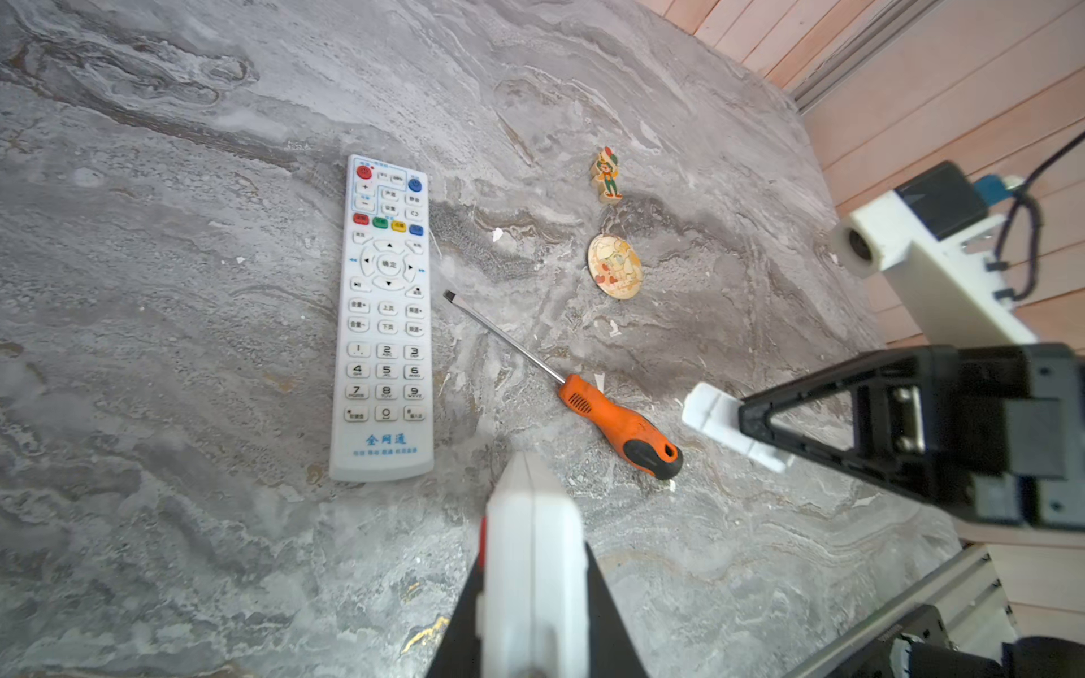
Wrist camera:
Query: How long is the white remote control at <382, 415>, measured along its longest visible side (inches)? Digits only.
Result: 7.1
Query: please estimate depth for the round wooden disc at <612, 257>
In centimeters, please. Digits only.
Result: 32.9
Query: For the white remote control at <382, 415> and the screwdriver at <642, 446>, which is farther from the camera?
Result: screwdriver
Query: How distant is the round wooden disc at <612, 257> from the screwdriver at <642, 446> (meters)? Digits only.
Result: 0.152
